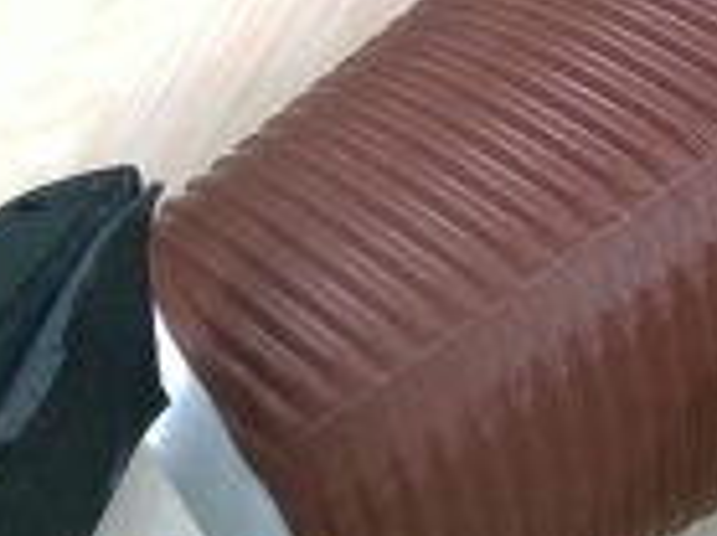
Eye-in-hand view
Measured from the camera, the closer of the spot at pixel (590, 461) and the spot at pixel (147, 373) is the spot at pixel (147, 373).
The actual distance between the spot at pixel (198, 265) and the spot at pixel (147, 373) is close to 2 centimeters.
The depth at the spot at pixel (415, 291) is 12 centimeters.
